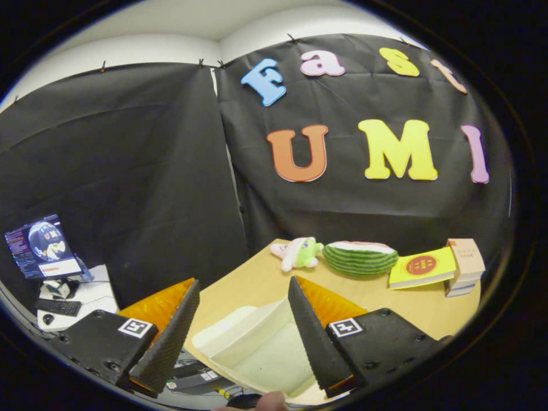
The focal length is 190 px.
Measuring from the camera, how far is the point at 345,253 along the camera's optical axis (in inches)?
24.20

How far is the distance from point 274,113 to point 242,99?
29.8 cm

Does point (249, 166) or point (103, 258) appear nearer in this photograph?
point (103, 258)

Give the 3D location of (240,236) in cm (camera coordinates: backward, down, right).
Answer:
(-117.3, 22.9, -21.5)

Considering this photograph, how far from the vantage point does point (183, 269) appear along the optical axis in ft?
3.06

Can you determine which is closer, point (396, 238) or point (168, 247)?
point (396, 238)

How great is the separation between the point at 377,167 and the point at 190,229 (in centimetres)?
102.7

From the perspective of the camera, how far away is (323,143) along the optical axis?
2.848 feet

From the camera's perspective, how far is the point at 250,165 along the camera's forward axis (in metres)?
1.10

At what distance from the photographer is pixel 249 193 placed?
1161 millimetres

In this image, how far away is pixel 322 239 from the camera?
96.3 centimetres

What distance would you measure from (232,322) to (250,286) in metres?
0.20

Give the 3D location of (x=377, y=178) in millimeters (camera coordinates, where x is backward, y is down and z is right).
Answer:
(-766, -145, 484)

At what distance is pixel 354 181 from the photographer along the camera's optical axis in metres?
0.83

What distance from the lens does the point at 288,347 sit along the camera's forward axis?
0.34m

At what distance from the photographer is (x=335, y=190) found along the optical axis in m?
0.89

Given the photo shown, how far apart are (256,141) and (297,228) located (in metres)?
0.63

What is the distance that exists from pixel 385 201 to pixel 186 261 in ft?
3.62

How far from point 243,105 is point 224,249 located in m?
1.09

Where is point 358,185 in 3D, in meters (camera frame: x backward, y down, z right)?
(-0.820, -0.108, 0.403)

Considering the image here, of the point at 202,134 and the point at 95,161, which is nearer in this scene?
the point at 95,161
